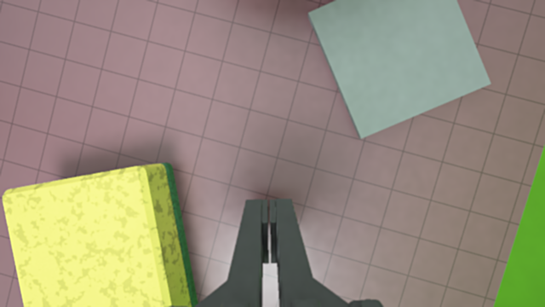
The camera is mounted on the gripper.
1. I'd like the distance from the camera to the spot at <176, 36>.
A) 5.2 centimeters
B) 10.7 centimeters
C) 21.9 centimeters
B
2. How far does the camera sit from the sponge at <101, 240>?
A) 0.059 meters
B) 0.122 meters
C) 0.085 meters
C
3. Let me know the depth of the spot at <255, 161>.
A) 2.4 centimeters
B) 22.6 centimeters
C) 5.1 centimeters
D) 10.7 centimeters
D
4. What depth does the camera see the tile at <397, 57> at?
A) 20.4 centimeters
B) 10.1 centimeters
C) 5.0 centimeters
B
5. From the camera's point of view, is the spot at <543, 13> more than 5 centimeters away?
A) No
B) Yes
B
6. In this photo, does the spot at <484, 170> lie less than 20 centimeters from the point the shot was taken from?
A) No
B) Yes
B
